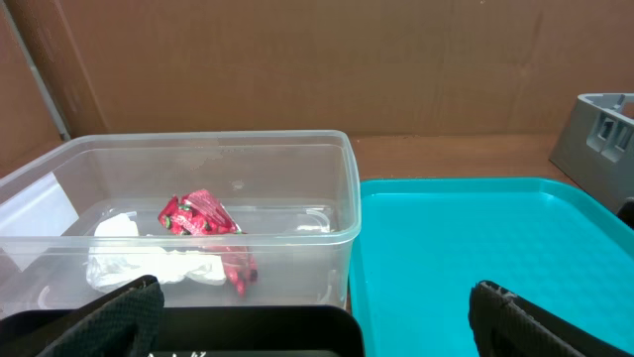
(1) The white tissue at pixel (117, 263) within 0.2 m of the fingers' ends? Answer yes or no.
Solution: No.
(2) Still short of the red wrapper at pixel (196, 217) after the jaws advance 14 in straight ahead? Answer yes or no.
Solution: No.
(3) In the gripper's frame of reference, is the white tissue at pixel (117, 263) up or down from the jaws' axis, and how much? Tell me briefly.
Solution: Go 0.111 m down.
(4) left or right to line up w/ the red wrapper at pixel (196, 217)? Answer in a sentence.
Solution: Horizontally, the red wrapper at pixel (196, 217) is offset from the gripper to the left.
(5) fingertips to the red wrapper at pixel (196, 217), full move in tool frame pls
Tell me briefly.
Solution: It's 0.129 m left, 0.113 m down and 0.215 m forward.
